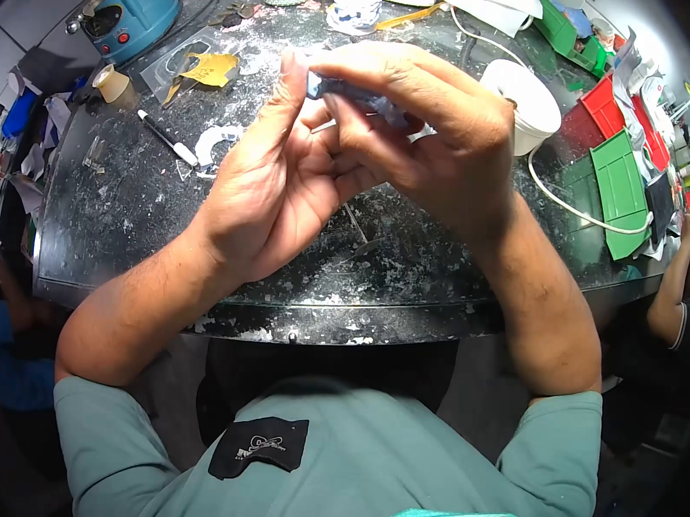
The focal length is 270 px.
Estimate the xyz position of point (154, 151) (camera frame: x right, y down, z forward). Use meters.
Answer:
(-0.208, -0.118, 0.218)

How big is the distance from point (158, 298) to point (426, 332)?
0.680 ft

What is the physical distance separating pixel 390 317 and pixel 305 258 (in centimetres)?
8.5

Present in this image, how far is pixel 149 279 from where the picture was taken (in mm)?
136

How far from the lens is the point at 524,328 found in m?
0.173

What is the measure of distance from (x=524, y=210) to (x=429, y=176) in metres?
0.090

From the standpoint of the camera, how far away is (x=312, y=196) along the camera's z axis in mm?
164

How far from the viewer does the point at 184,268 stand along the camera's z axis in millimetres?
139

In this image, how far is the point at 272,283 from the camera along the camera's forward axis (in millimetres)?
211

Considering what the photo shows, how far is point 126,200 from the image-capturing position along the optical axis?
0.211m

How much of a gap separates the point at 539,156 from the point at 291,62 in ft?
0.967

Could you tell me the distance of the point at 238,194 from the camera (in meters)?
0.119

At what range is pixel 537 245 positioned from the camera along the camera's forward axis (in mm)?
148

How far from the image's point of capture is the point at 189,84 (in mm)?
226

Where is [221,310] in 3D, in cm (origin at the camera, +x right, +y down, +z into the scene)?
(-10.6, 4.6, 20.9)

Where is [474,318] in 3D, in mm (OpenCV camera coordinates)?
(117, 54, 215)

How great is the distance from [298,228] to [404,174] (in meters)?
0.075
